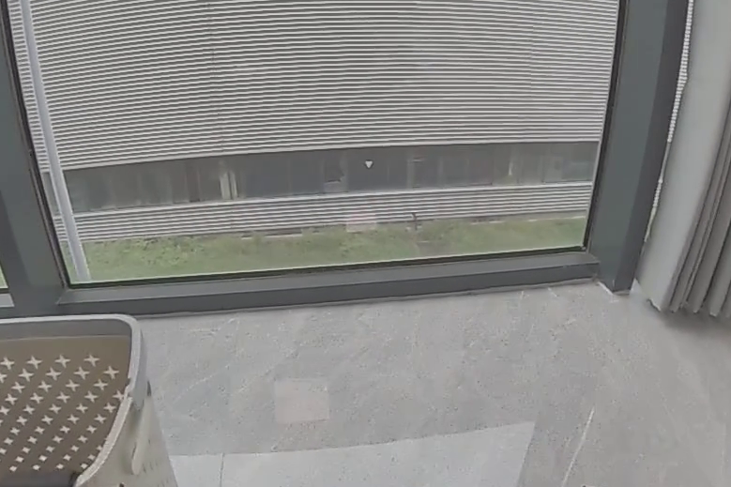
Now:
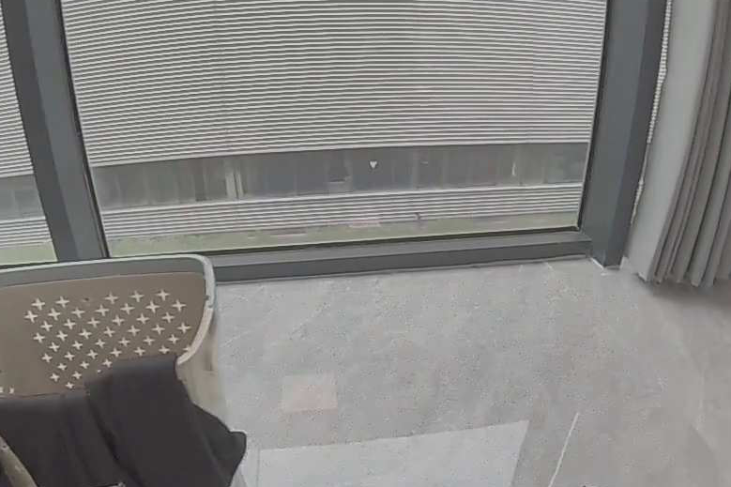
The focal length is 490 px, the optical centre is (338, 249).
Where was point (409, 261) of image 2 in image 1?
[397, 288]
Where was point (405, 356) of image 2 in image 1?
[390, 406]
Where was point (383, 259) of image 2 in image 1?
[368, 286]
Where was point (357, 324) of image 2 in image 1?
[337, 365]
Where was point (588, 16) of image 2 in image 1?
[599, 17]
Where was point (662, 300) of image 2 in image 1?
[676, 332]
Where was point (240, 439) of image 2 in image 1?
out of view
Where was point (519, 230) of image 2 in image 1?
[519, 251]
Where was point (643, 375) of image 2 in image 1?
[658, 427]
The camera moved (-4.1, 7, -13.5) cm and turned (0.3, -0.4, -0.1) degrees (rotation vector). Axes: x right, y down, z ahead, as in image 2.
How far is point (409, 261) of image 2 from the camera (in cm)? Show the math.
Same point in image 1: (397, 288)
Lens distortion: small
Corrected for the turn = (397, 288) rotated by (-0.3, 0.4, 0.1) degrees = (400, 291)
Shift in y = 291 - 261 = 30 px
Pixels from centre = 291 - 249 = 42 px
Depth = (focal length * move down - pixels from centre * move ahead) / shift = (490 * 7 - 42 * (-13.5)) / 30 = (3430 - (-567)) / 30 = 3997 / 30 = 133.2 cm
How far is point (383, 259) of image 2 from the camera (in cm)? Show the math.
Same point in image 1: (368, 286)
Lens distortion: small
Corrected for the turn = (368, 286) rotated by (-0.3, 0.4, 0.1) degrees = (371, 289)
Shift in y = 289 - 259 = 30 px
Pixels from centre = 289 - 249 = 40 px
Depth = (focal length * move down - pixels from centre * move ahead) / shift = (490 * 7 - 40 * (-13.5)) / 30 = (3430 - (-540)) / 30 = 3970 / 30 = 132.3 cm
